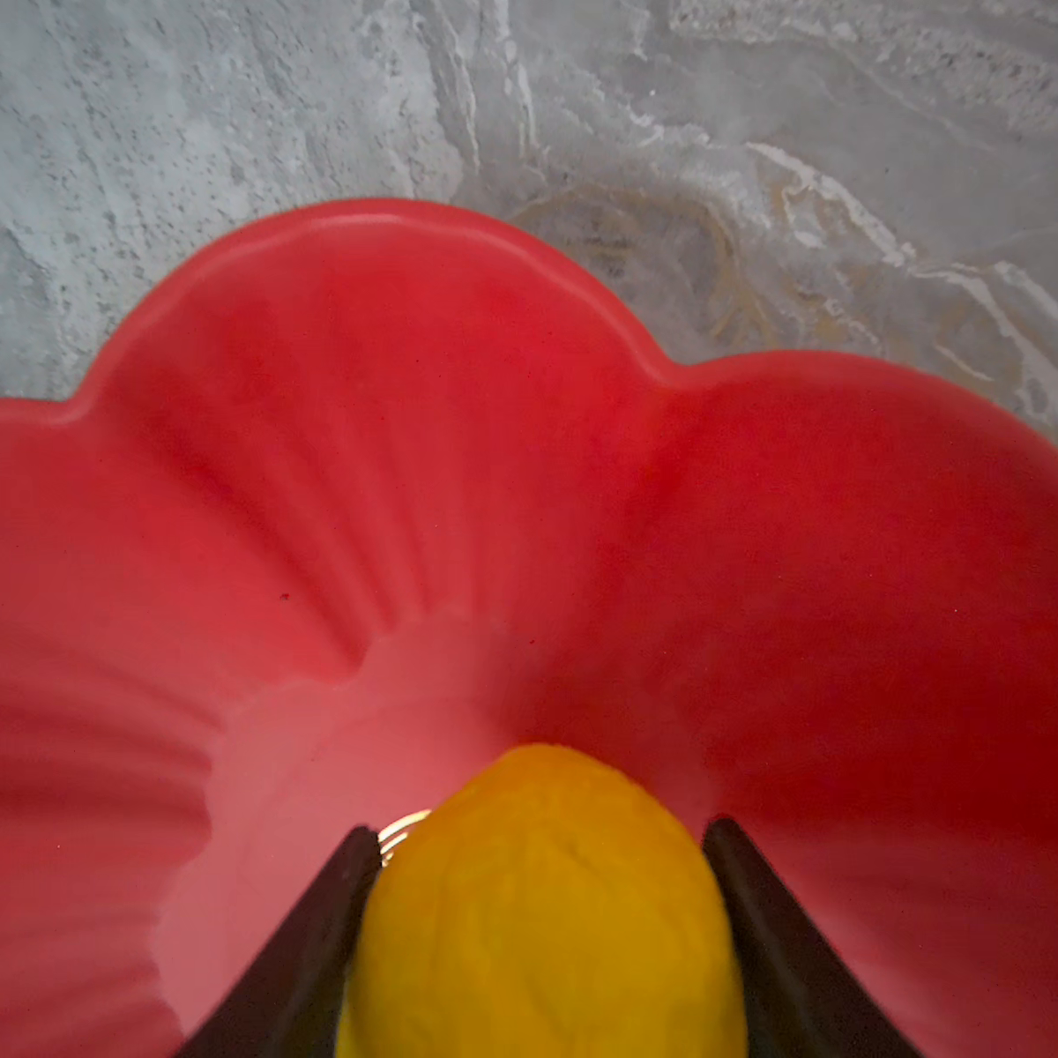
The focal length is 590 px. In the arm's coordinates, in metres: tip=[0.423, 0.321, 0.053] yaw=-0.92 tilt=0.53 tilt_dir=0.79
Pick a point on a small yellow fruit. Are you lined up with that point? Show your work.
Small yellow fruit: pixel (542, 938)
Spot straight below the gripper: (528, 856)
Gap right in the image ≈ 0.004 m
Gap up in the image ≈ 0.004 m
Image right, in the arm's axes = (cos(yaw), sin(yaw)) = (cos(-0.92), sin(-0.92)) = (0.606, -0.796)
Image up, in the arm's axes = (-sin(yaw), cos(yaw)) = (0.796, 0.606)
Move = gap right × image right + gap up × image up = 0.004 × (0.606, -0.796) + 0.004 × (0.796, 0.606) = (0.006, -0.001) m
Goal = tip + move = (0.423, 0.321) + (0.006, -0.001) = (0.429, 0.320) m
Distance to move = √(0.006² + (-0.001)²) = 0.006 m
Lined up (within 0.02 m)? 0.006 < 0.02, so yes
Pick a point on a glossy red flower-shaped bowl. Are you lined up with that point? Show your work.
Glossy red flower-shaped bowl: pixel (160, 626)
Spot straight below the gripper: (528, 856)
Gap right in the image ≈ -0.074 m
Gap up in the image ≈ 0.033 m
Image right, in the arm's axes = (cos(yaw), sin(yaw)) = (cos(-0.92), sin(-0.92)) = (0.606, -0.796)
Image up, in the arm's axes = (-sin(yaw), cos(yaw)) = (0.796, 0.606)
Move = gap right × image right + gap up × image up = -0.074 × (0.606, -0.796) + 0.033 × (0.796, 0.606) = (-0.019, 0.079) m
Goal = tip + move = (0.423, 0.321) + (-0.019, 0.079) = (0.404, 0.400) m
Distance to move = √((-0.019)² + 0.079²) = 0.081 m
Lined up (within 0.02 m)? 0.081 ≥ 0.02, so no
